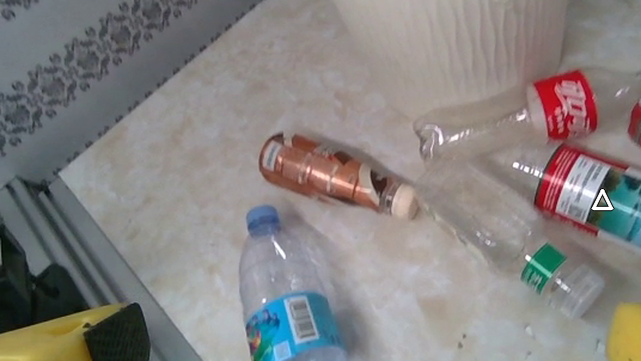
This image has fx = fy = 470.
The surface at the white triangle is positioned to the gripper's right.
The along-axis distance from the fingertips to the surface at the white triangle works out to 232 millimetres.
